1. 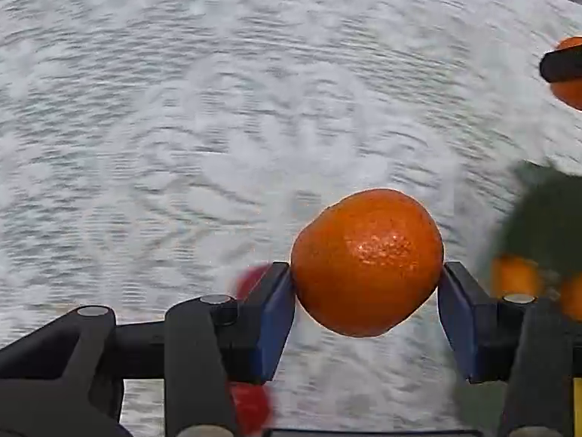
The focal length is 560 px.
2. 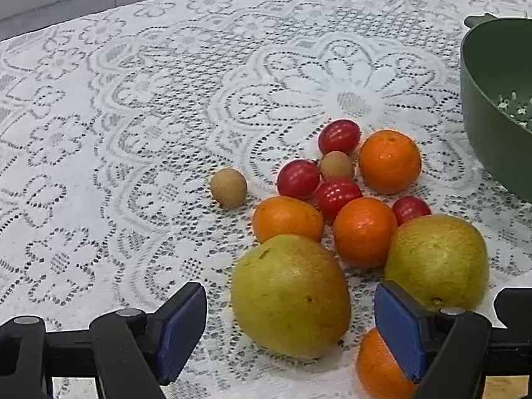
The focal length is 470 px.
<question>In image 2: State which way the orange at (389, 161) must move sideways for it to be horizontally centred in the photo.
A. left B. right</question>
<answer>A. left</answer>
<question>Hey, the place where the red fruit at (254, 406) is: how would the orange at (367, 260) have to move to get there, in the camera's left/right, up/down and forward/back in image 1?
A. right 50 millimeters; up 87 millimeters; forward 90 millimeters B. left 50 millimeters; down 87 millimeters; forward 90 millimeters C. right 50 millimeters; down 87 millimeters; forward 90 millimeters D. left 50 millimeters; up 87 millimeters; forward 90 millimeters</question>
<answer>B. left 50 millimeters; down 87 millimeters; forward 90 millimeters</answer>
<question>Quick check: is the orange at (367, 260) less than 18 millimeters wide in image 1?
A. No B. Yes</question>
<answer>A. No</answer>
